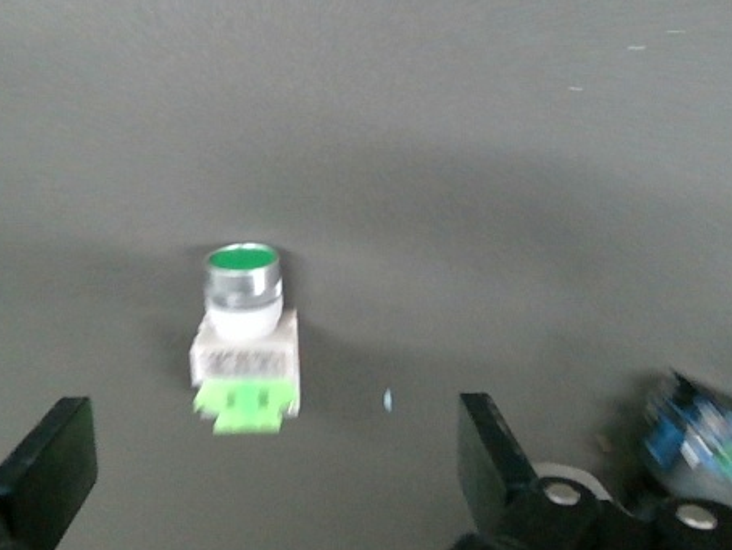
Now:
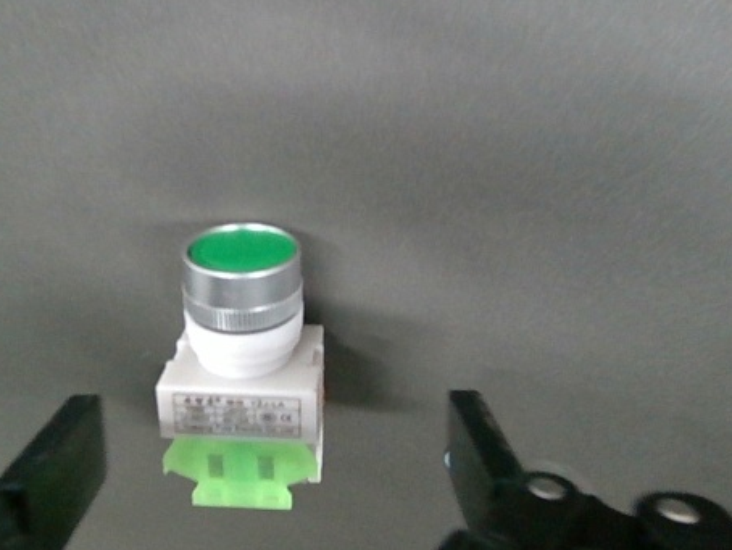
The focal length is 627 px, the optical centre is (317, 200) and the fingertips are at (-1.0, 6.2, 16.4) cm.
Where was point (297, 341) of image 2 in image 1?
[279, 317]
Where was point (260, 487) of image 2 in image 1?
[259, 414]
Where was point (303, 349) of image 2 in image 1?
[283, 324]
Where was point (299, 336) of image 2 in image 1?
[280, 314]
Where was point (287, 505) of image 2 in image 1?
[277, 427]
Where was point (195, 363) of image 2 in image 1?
[214, 334]
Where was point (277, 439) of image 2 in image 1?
[270, 379]
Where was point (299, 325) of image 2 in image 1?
[280, 307]
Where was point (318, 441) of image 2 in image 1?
[296, 379]
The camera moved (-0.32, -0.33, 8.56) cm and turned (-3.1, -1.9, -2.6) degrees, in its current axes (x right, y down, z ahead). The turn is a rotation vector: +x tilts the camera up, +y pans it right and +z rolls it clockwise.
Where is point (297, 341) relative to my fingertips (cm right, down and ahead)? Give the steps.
In image 1: (279, 317)
Lens distortion: small
Corrected for the turn = (279, 317) rotated by (3.1, 1.9, 2.6) degrees = (296, 281)
Parallax in y = 281 − 341 = -60 px
Pixels from centre = 281 − 200 = 81 px
Depth = (focal length × move down − pixels from centre × move ahead) / parallax = (627 × (-0.33) − 81 × 8.56) / (-60) = (-206.91 − 693.36) / (-60) = -900.27 / (-60) = 15.0 cm
Right of the camera = (x − centre x) × depth / focal length = (297 − 317) × 15.0 / 627 = -0.5 cm
Down from the camera = (y − centre y) × depth / focal length = (341 − 200) × 15.0 / 627 = 3.4 cm
Offset = (right, down, depth) − fingertips = (-0.5, 3.4, 15.0) − (-1.0, 6.2, 16.4) = (0.5, -2.8, -1.4) cm
Between the fingers? no
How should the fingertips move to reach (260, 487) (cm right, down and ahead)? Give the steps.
In image 1: (259, 414)
Lens distortion: small
Corrected for the turn = (259, 414) rotated by (3.1, 1.9, 2.6) degrees = (272, 374)
Parallax in y = 374 − 487 = -113 px
Pixels from centre = 374 − 200 = 174 px
Depth = (focal length × move down − pixels from centre × move ahead) / parallax = (627 × (-0.33) − 174 × 8.56) / (-113) = (-206.91 − 1489.44) / (-113) = -1696.35 / (-113) = 15.0 cm
Right of the camera = (x − centre x) × depth / focal length = (260 − 317) × 15.0 / 627 = -1.4 cm
Down from the camera = (y − centre y) × depth / focal length = (487 − 200) × 15.0 / 627 = 6.9 cm
Offset = (right, down, depth) − fingertips = (-1.4, 6.9, 15.0) − (-1.0, 6.2, 16.4) = (-0.4, 0.7, -1.4) cm
Between the fingers? yes
